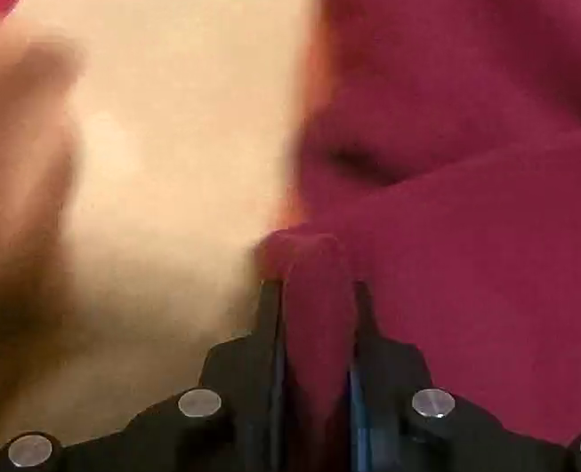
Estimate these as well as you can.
Prompt: So how far away from us is pixel (x=50, y=159) in this picture?
Response: 12.8 cm

Prompt: how far away is pixel (x=500, y=367) from the camera in this shot
Response: 14.3 cm

Prompt: So how far away from us is pixel (x=377, y=438) in this picture?
Response: 7.8 cm

Prompt: I want to know how far pixel (x=270, y=333) is from the camera.
Response: 10.0 cm

